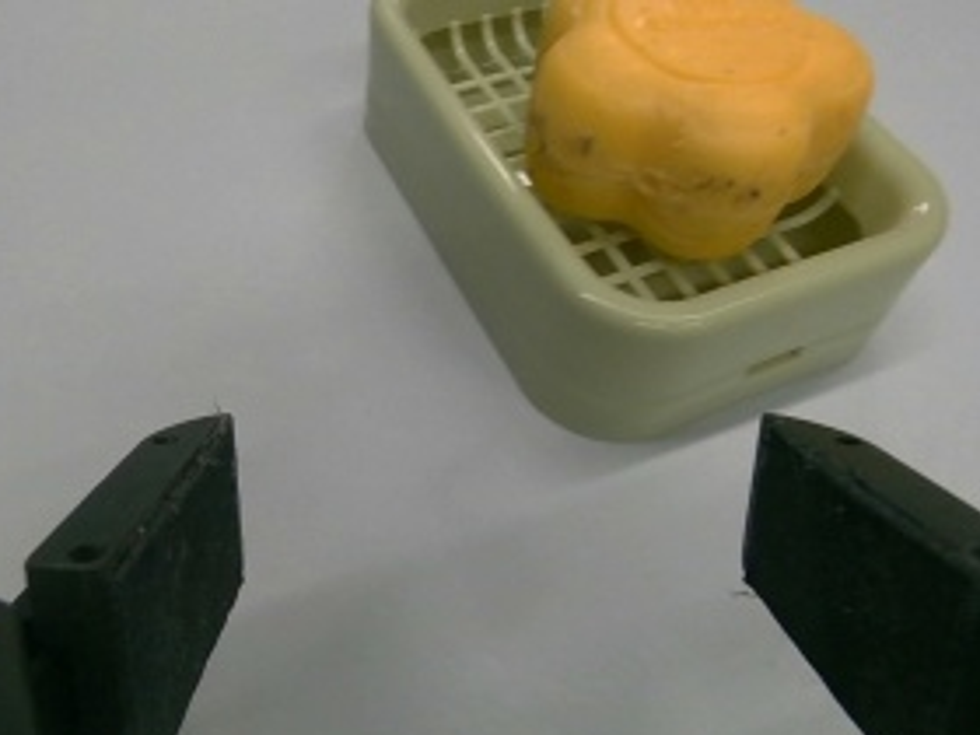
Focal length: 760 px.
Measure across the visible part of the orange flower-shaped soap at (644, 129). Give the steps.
Actual size ≈ 6.1 cm
Edge pixels: (530, 129), (855, 129)
Size in pixels = 855 − 530 = 325 px
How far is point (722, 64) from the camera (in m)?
0.13
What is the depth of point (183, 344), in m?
0.16
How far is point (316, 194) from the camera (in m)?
0.19
